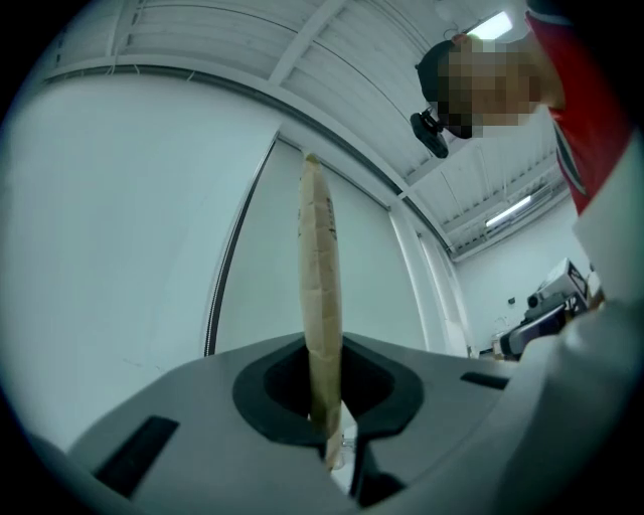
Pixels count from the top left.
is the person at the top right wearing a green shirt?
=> No, it's red.
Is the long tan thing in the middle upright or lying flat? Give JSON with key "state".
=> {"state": "upright"}
Where along the depth axis is the point at (374,301), counting from the camera?
=> About 0.884 m.
depth from camera for the point at (411,195)
=> Its depth is about 1.819 m.
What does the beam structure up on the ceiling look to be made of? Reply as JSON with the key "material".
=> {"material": "metal"}
Please determine whether the spot @ (318,301) is closer to the camera than the point at (460,213). Return a boolean.
=> true
